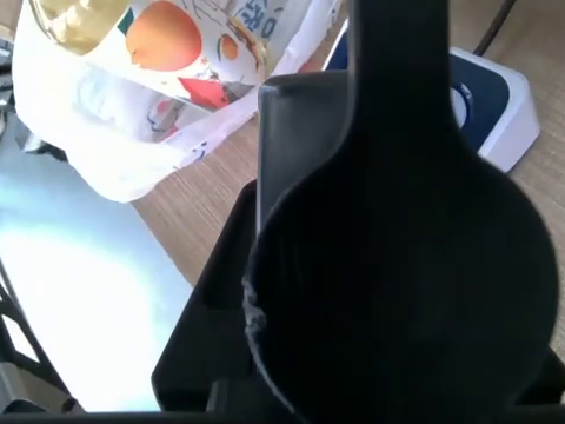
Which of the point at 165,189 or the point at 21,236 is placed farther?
the point at 21,236

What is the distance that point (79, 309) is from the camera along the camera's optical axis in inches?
63.31

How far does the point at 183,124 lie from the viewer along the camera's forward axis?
33.7 cm

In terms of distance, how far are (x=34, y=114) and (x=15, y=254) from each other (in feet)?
6.790

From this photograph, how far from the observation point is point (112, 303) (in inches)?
59.26

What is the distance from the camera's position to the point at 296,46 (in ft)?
0.791

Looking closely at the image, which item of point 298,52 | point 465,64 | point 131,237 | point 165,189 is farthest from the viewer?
point 131,237

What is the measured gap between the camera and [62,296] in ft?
5.541

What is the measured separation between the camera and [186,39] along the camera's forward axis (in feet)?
0.728

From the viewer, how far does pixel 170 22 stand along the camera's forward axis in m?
0.211

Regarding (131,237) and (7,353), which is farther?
(131,237)

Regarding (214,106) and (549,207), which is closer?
(549,207)

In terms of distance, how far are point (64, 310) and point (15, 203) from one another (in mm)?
773

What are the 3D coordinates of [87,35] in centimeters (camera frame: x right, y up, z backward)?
(-9.7, 8.8, -19.4)

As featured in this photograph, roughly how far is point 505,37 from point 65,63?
0.308 meters

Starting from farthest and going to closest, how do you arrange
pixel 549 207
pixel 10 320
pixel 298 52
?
1. pixel 10 320
2. pixel 298 52
3. pixel 549 207

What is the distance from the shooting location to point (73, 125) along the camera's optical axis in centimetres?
28.7

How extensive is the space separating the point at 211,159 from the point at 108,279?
1.406 metres

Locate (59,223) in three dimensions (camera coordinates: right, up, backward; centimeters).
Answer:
(-102.5, -5.0, -179.9)

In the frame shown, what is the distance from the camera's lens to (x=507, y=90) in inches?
5.46

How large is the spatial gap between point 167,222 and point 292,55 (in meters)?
0.180

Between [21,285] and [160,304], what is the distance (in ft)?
3.242

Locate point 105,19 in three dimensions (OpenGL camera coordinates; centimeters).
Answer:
(-8.7, 9.5, -19.1)
